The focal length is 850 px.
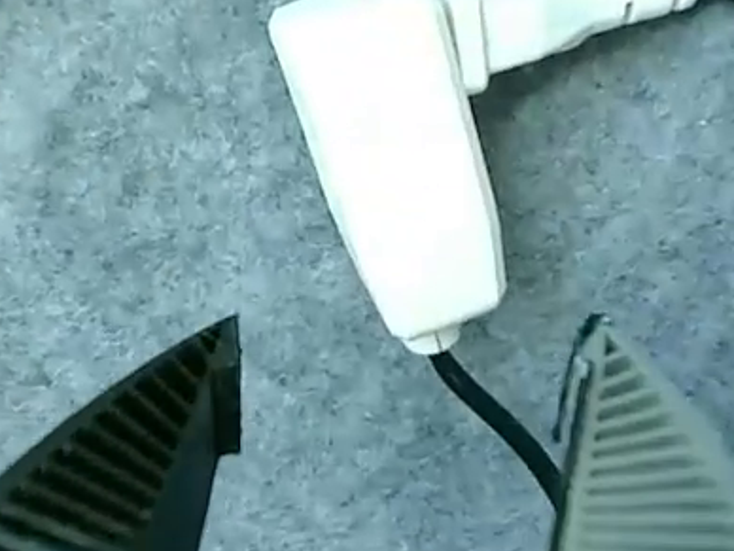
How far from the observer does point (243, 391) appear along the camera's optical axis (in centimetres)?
16.5

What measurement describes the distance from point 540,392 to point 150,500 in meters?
0.093

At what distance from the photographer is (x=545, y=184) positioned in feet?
0.487

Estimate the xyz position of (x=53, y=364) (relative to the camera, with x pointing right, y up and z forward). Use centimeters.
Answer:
(-6.0, -1.7, 16.1)

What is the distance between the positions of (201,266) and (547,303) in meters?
0.063

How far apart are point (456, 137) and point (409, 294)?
26 millimetres

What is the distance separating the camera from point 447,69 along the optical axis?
0.119 metres

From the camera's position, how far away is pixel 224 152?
143 mm

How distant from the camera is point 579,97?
14.2cm

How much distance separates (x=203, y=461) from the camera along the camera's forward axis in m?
0.112

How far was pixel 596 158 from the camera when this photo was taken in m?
0.147

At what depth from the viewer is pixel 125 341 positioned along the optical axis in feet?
0.523

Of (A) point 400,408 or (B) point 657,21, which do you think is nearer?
(B) point 657,21

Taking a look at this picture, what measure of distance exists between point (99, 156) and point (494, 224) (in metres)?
0.067

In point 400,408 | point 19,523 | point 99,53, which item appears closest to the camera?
point 19,523

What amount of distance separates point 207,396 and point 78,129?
56mm

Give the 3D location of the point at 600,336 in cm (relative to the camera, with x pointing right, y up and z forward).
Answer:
(3.3, -0.8, 12.5)

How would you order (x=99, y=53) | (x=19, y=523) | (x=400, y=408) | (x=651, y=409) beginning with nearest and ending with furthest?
(x=19, y=523) < (x=651, y=409) < (x=99, y=53) < (x=400, y=408)

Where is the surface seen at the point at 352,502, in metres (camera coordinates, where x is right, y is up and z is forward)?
(-0.003, -0.046, 0.179)

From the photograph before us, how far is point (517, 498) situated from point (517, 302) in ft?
0.148

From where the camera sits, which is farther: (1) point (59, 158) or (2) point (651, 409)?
(1) point (59, 158)

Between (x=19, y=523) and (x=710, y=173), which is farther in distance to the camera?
(x=710, y=173)

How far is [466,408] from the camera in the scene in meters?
0.169
